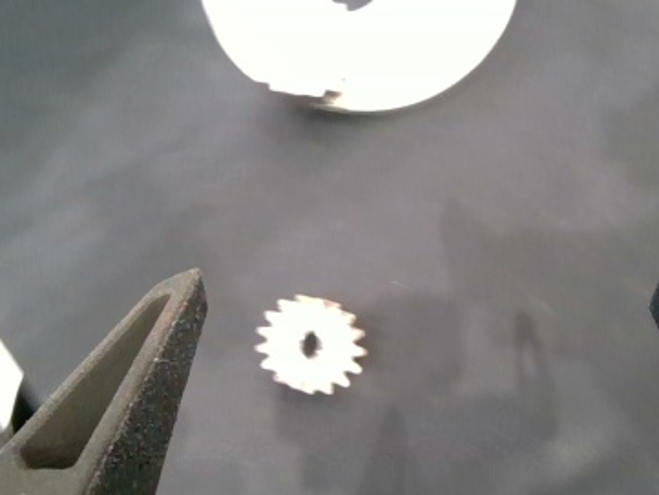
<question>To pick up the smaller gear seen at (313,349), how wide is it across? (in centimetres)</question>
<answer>Probably around 4.3 centimetres.</answer>
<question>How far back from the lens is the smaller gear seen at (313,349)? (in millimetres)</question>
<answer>About 264 millimetres from the camera.</answer>
